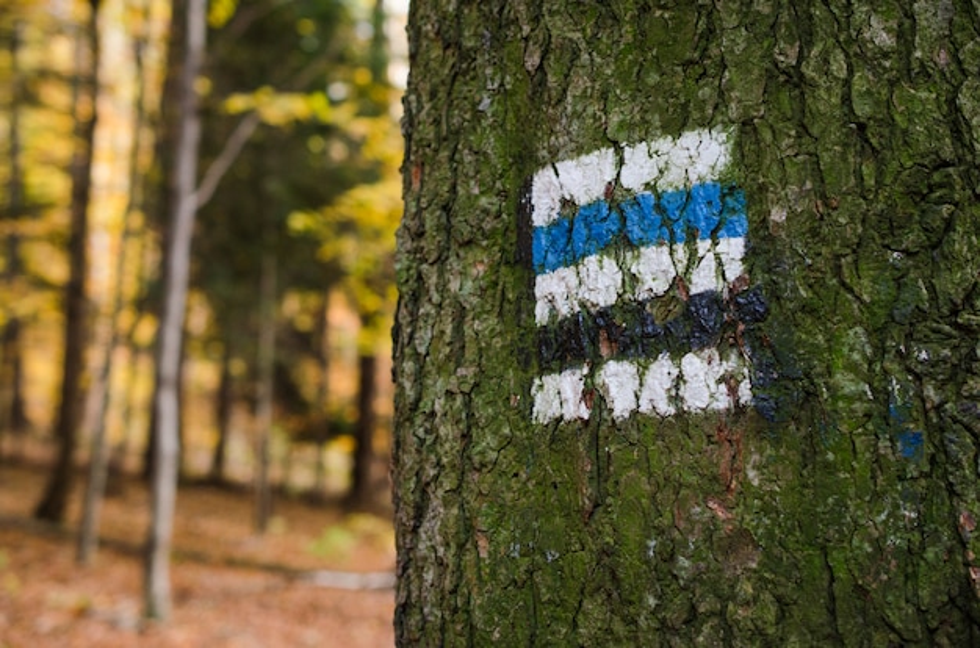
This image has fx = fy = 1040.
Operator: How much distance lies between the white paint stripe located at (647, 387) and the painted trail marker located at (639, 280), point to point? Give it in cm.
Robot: 6.3 cm
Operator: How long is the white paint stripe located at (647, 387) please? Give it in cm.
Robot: 12.4 cm
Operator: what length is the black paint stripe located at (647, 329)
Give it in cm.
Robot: 13.7 cm
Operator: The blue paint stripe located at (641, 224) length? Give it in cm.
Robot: 12.8 cm
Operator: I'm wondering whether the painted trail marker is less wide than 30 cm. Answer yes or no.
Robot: yes
